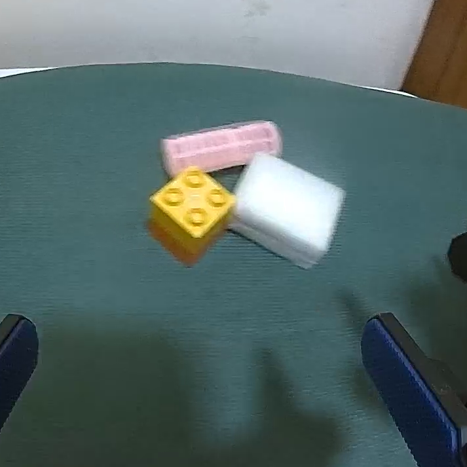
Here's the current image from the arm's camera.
1. To start with the leftmost of the two items in the image, which should the arm pick up, the white sponge block at (x=289, y=209) or the yellow toy brick at (x=190, y=211)?
the yellow toy brick
2. In the camera image, which one lacks the other on its left side: the white sponge block at (x=289, y=209) or the yellow toy brick at (x=190, y=211)?
the yellow toy brick
